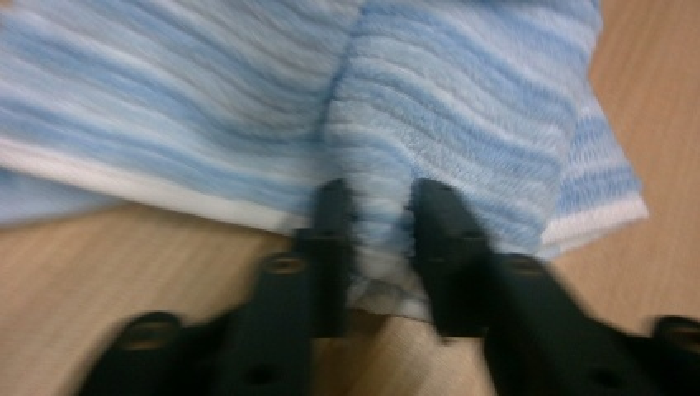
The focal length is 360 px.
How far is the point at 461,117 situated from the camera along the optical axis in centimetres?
10.4

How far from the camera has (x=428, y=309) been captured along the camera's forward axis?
8.2 cm

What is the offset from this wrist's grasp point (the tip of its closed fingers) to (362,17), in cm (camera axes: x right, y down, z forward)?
(-0.6, -6.5, 0.1)

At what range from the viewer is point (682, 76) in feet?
0.517

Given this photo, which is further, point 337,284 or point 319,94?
point 319,94

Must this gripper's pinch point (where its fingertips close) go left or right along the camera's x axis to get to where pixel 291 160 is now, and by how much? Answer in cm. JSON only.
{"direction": "left", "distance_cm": 2.6}

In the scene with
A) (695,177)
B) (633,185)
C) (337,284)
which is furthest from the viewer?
(695,177)

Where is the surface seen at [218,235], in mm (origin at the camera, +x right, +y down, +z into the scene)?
(-35, 10, 95)

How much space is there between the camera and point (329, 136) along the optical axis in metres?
0.101

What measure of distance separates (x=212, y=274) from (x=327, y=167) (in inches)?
1.74

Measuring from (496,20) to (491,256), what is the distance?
0.082 metres

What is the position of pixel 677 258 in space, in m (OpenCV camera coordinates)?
(0.116, 0.021, 0.126)

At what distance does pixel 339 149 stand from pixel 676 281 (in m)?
0.125

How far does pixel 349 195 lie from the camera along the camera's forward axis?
0.311ft

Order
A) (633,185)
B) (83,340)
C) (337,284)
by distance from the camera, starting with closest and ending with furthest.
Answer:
(337,284) < (83,340) < (633,185)

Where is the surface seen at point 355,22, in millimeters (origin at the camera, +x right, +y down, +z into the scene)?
(2, -56, 114)

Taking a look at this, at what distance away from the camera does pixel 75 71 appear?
102 millimetres

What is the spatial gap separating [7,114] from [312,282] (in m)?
0.099

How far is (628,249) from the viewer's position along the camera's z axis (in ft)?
0.410

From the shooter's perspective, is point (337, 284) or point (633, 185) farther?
point (633, 185)

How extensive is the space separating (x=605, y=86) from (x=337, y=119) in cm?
12.4

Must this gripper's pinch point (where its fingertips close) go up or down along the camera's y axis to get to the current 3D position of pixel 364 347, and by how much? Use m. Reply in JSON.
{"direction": "down", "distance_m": 0.036}

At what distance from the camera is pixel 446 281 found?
76 mm

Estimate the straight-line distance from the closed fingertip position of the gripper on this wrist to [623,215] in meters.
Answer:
0.079

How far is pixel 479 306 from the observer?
0.073 meters

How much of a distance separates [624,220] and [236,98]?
0.433 feet
